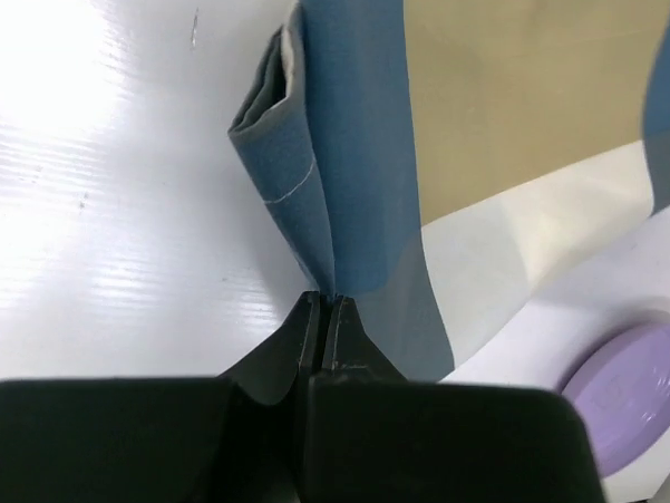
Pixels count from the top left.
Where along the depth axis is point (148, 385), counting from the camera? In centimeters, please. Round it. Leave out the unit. 3
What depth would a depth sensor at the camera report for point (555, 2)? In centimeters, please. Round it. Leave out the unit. 23
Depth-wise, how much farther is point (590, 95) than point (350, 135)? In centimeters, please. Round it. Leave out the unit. 8
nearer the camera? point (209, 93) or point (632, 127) point (209, 93)
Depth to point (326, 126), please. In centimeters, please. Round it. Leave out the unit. 18
